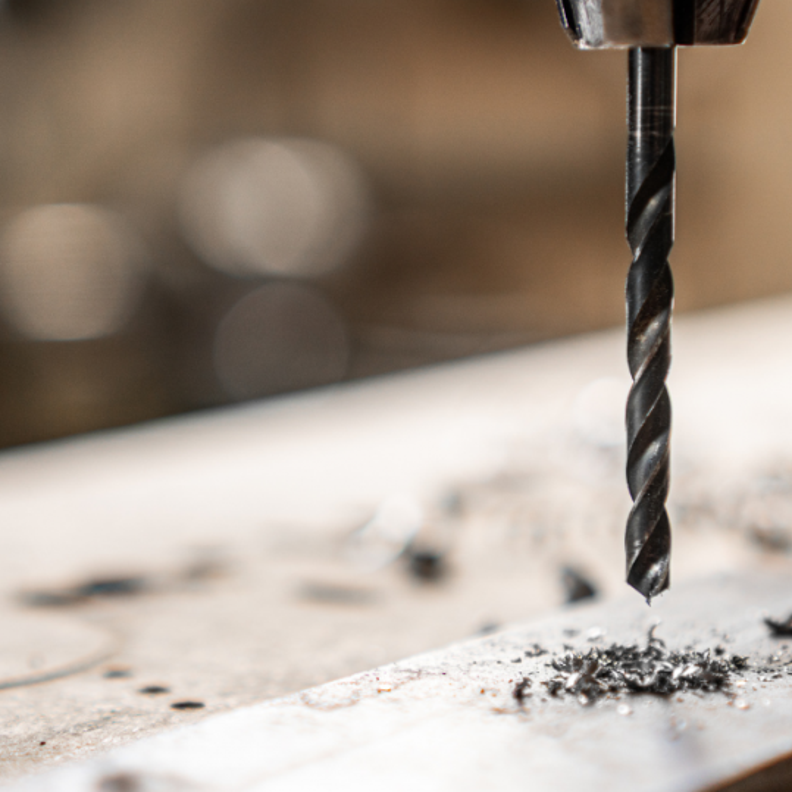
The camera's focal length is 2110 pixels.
- Can you measure the drill bit near (648, 313) to the metal chip pile near (639, 670)? (Unit: centimeters) No need to be exact.
- About 6 cm apart.
- Depth reading at pixel (625, 15)? (Unit: centimeters) No need to be exact.
- Maybe 33 cm.
- the depth at the drill bit near (648, 313)? (Unit: centimeters) No need to be exact.
- Around 35 cm.
- Distance of the metal chip pile from the lens? (Unit: centimeters) No need to be exact.
- Roughly 35 cm from the viewpoint.
